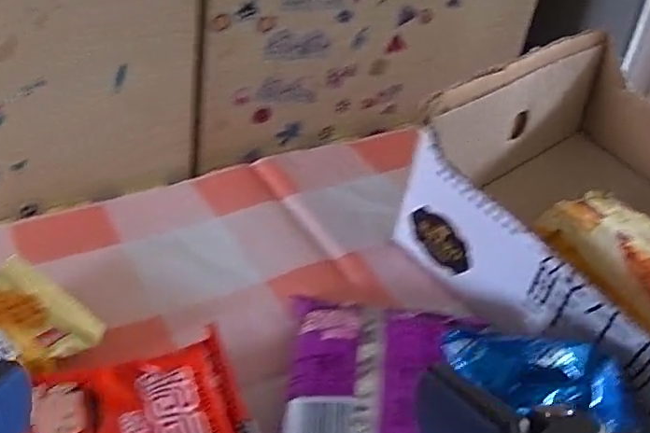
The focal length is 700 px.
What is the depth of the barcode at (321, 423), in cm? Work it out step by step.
Real size: about 2.7 cm
Edge pixels: (283, 421), (352, 425)
Apparent size = sqrt((352 - 283)^2 + (425 - 421)^2) = 69 px
Depth = focal length * real size / apparent size = 700 * 2.7 / 69 = 27.4 cm
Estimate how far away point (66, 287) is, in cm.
34.1
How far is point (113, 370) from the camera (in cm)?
26.8
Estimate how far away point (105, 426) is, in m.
0.246
